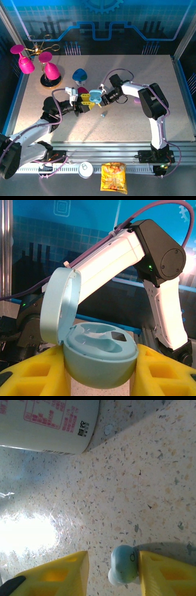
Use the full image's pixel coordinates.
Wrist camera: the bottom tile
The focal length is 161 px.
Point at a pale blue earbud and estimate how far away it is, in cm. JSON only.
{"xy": [123, 565], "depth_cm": 8.8}
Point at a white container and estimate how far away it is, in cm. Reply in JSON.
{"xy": [41, 424], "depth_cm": 9.1}
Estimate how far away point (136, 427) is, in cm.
10.1
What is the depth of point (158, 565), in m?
0.071
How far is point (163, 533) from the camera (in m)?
0.089
